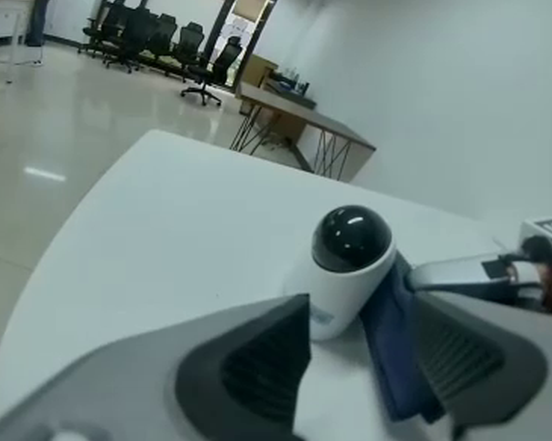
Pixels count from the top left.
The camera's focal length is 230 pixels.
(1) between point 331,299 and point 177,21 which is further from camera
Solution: Point 177,21.
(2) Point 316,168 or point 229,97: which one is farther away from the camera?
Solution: Point 229,97.
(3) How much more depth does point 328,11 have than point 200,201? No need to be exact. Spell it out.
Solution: Two hundred fifty-five centimetres.
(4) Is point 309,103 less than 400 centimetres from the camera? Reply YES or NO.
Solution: YES.
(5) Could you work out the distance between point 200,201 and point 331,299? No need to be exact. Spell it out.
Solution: Twenty-one centimetres.
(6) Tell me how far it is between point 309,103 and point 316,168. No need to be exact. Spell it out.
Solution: Ninety-six centimetres.
